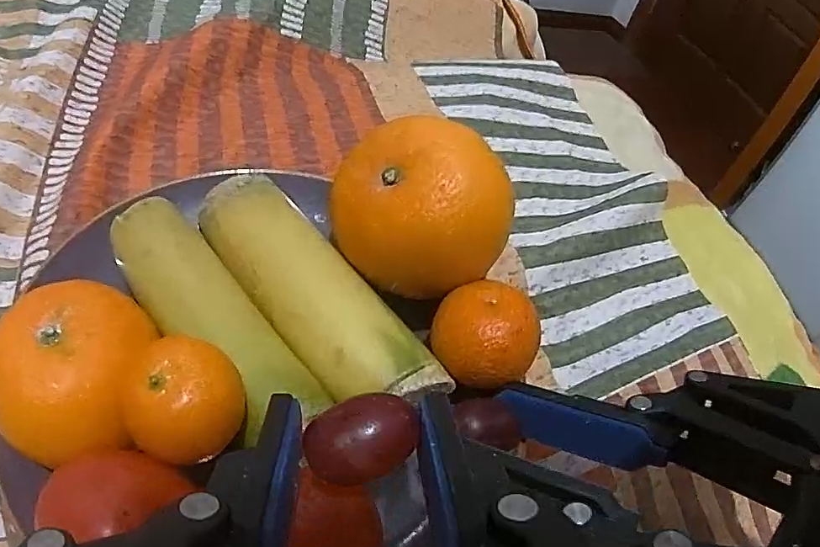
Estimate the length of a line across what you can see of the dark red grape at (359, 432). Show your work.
True size ≈ 1.9 cm
Endpoints: (346, 400), (378, 478)
Size in pixels = √((378 − 346)² + (478 − 400)²) = 84 px
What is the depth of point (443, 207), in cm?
16.4
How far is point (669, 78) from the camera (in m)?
1.689
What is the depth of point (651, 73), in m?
1.755
